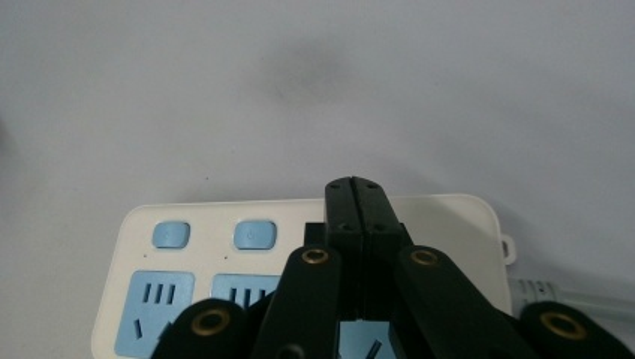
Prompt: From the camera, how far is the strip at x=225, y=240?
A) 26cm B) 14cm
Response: B

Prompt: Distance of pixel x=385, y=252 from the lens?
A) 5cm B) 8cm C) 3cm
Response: B

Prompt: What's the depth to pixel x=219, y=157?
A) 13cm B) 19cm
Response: B

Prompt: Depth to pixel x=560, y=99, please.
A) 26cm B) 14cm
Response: B

